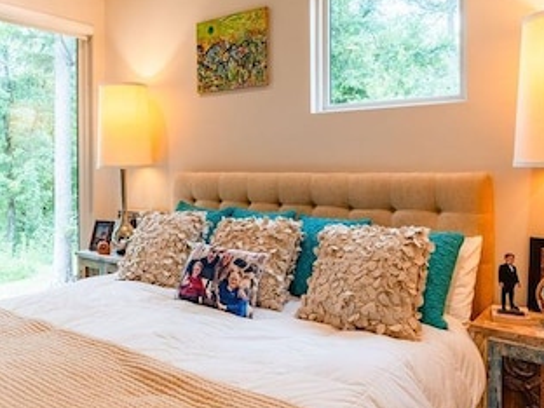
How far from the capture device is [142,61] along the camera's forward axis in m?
3.41

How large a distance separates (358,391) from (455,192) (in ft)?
3.72

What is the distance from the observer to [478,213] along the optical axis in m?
2.17

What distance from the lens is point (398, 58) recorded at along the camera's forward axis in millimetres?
2499

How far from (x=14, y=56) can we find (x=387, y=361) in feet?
9.71

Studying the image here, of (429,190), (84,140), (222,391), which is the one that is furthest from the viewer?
(84,140)

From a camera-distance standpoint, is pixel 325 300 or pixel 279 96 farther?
pixel 279 96

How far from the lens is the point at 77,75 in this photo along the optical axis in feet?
11.6

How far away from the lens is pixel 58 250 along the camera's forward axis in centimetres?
348

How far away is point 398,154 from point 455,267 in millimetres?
615

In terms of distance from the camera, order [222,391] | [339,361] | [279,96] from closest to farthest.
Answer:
1. [222,391]
2. [339,361]
3. [279,96]

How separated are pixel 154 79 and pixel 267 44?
988 millimetres

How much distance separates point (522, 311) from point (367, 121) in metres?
1.06

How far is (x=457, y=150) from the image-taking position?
2285 mm

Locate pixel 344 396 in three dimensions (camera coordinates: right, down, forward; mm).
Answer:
(175, 487, 1331)

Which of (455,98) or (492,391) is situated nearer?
(492,391)

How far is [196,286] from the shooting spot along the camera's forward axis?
6.92 feet

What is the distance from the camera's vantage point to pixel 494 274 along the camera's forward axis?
2.21m

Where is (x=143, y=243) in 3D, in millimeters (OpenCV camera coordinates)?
(-680, 200, 2540)

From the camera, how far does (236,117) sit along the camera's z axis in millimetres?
2982

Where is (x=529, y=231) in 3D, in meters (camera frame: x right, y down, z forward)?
(1.04, 0.10, 2.16)

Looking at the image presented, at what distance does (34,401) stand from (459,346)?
4.55 feet

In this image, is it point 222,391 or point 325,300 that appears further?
point 325,300
